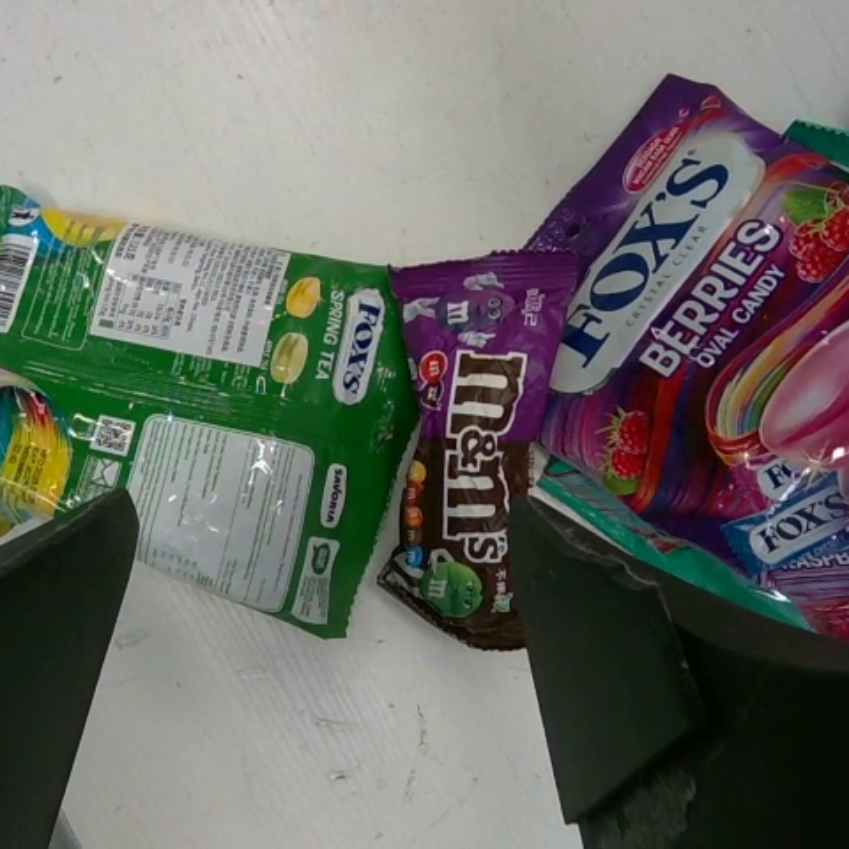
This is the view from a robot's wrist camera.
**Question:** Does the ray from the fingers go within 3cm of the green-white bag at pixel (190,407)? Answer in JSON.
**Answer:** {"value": false}

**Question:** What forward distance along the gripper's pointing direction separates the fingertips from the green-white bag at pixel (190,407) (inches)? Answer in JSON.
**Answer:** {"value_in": 2.7}

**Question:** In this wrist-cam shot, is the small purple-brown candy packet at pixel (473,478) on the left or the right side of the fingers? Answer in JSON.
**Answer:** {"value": "right"}

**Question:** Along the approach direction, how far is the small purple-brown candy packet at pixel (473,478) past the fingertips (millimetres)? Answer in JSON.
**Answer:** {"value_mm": 50}

